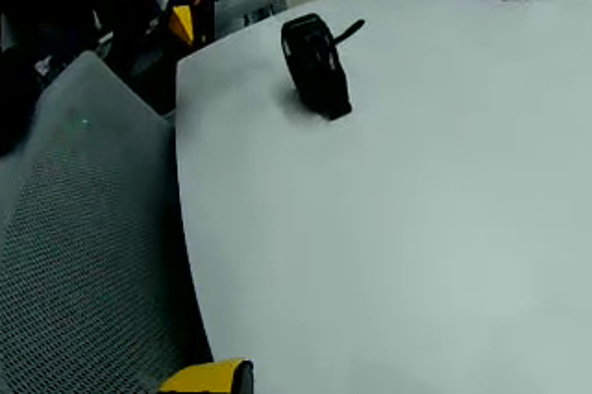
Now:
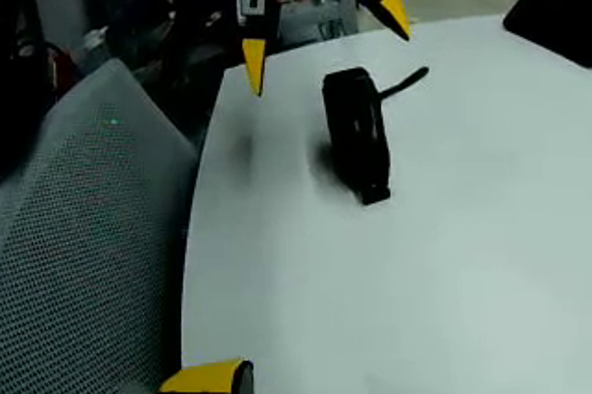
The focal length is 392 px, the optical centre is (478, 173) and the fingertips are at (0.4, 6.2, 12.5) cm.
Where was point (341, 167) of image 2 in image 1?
[305, 97]
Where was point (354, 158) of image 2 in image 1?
[316, 85]
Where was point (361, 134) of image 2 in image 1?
[321, 63]
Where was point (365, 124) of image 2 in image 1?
[323, 54]
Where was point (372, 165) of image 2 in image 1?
[333, 90]
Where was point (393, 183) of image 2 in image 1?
[353, 99]
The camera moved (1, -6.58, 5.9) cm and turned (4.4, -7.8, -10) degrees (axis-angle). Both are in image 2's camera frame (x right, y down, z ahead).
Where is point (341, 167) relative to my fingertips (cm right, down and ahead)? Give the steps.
In image 1: (305, 97)
Lens distortion: too large to triangulate
Depth ~ 33.5 cm
Right of the camera ~ -12.3 cm
Down from the camera ~ -0.5 cm
Offset = (right, down, depth) - fingertips = (-12.3, -0.5, 33.5) - (0.4, 6.2, 12.5) = (-12.7, -6.7, 21.0) cm
Is that point where the fingertips would close? no
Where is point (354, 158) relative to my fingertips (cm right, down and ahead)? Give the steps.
In image 1: (316, 85)
Lens distortion: too large to triangulate
Depth ~ 31.3 cm
Right of the camera ~ -10.3 cm
Down from the camera ~ -1.3 cm
Offset = (right, down, depth) - fingertips = (-10.3, -1.3, 31.3) - (0.4, 6.2, 12.5) = (-10.7, -7.5, 18.8) cm
Is that point where the fingertips would close? no
